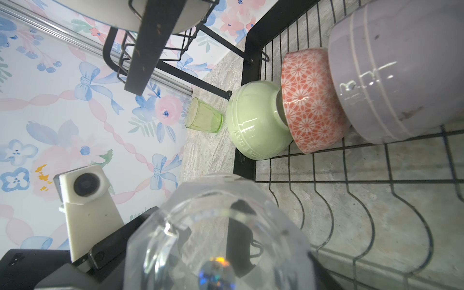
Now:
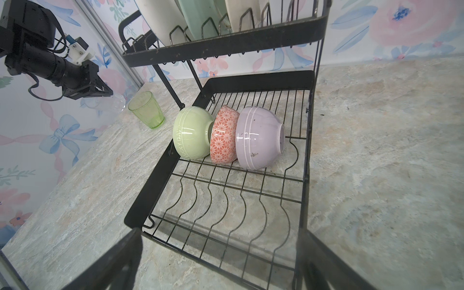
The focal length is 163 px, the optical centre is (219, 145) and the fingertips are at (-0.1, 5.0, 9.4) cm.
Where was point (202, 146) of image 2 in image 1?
[278, 134]
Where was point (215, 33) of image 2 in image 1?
out of view
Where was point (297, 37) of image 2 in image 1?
out of view
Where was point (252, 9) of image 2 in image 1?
out of view
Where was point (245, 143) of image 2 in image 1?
[369, 96]
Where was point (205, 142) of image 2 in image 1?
[280, 127]
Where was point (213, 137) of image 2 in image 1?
[291, 120]
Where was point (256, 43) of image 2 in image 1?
out of view
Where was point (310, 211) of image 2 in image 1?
out of view
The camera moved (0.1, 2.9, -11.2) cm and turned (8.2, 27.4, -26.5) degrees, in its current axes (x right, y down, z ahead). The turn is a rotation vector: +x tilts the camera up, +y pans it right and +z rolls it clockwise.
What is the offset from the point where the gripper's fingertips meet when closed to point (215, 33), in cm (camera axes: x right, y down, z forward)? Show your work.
In image 1: out of view, so can't triangulate
Depth by eye ≈ 20.8 cm
Right of the camera ≈ -0.4 cm
Down from the camera ≈ -13.4 cm
Offset = (right, down, depth) - fingertips = (-0.4, -13.4, 20.8) - (-0.1, 5.0, 9.4) = (-0.3, -18.4, 11.4) cm
Between the fingers? no
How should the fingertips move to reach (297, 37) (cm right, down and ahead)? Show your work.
In image 1: out of view, so can't triangulate
Depth by eye ≈ 14.6 cm
Right of the camera ≈ 7.1 cm
Down from the camera ≈ -9.1 cm
Offset = (right, down, depth) - fingertips = (7.1, -9.1, 14.6) - (-0.1, 5.0, 9.4) = (7.2, -14.1, 5.2) cm
Between the fingers? no
